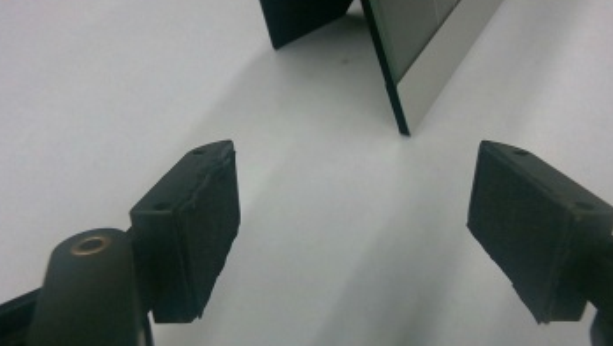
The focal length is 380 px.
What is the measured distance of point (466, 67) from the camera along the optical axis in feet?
0.603

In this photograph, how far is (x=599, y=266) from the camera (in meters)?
0.070

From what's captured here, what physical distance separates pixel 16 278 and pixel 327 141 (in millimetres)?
147

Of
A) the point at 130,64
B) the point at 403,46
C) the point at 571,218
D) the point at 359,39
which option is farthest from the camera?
the point at 130,64

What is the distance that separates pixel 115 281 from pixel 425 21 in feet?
0.503

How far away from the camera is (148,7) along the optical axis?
268 mm

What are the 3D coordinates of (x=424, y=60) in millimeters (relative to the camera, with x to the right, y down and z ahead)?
(52, -50, 166)

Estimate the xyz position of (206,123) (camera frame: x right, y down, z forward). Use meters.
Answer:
(-0.050, -0.025, 0.197)

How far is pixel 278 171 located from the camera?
0.172 meters

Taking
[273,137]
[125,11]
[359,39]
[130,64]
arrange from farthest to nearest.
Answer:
1. [125,11]
2. [130,64]
3. [359,39]
4. [273,137]

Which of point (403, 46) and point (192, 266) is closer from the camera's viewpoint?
point (192, 266)

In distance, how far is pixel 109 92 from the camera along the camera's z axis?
0.741 feet

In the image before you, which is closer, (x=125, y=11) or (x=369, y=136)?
(x=369, y=136)

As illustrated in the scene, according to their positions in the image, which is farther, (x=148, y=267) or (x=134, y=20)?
(x=134, y=20)

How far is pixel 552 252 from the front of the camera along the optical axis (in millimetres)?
74

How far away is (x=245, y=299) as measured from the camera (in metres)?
0.143

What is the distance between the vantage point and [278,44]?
0.711ft

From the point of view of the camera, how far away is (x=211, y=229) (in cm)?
9.0

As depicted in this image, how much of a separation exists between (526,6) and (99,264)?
227 mm

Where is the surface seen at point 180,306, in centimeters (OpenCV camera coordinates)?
(-2.7, 2.8, 8.1)

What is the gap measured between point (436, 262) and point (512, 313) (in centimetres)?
2.9

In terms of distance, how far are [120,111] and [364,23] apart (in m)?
0.144

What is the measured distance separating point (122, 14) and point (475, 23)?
8.96 inches
